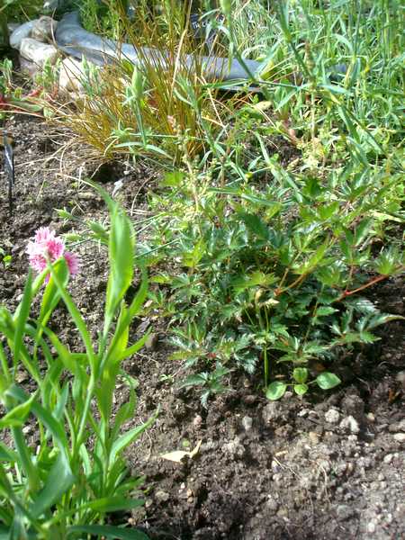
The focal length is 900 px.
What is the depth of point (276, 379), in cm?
95.1
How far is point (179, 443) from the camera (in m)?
0.902
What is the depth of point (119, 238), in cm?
64.3
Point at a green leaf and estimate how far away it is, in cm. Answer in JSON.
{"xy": [118, 263], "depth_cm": 64.9}
